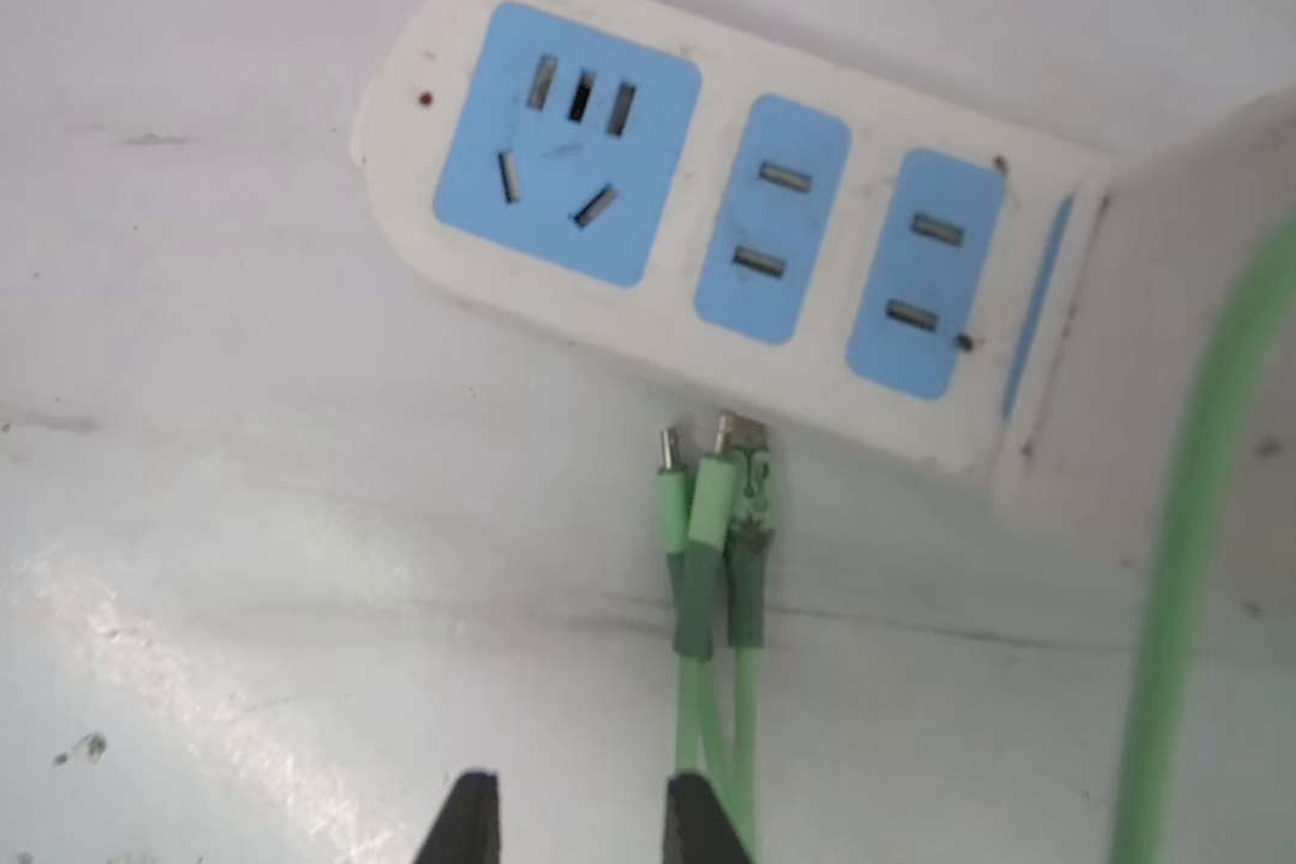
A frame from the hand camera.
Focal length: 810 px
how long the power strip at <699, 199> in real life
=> 111 millimetres
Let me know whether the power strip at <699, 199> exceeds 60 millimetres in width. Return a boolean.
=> false
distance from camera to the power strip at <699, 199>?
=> 123 millimetres
